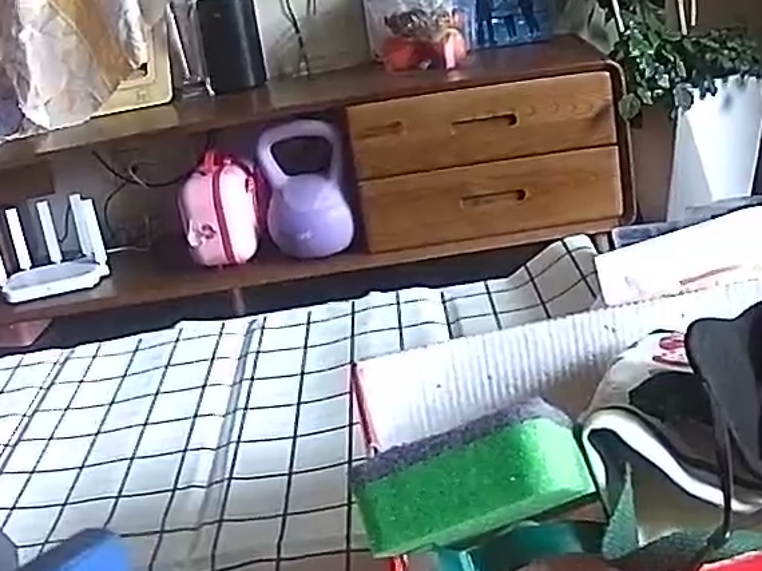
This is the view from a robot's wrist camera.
1. From the camera, how far is the green sponge? [millimeters]
293 millimeters
2. is the green sponge thinner than 80 millimeters across
(yes/no)
yes
3. Give an estimate of the overall length of the green sponge. [millimeters]
70 millimeters
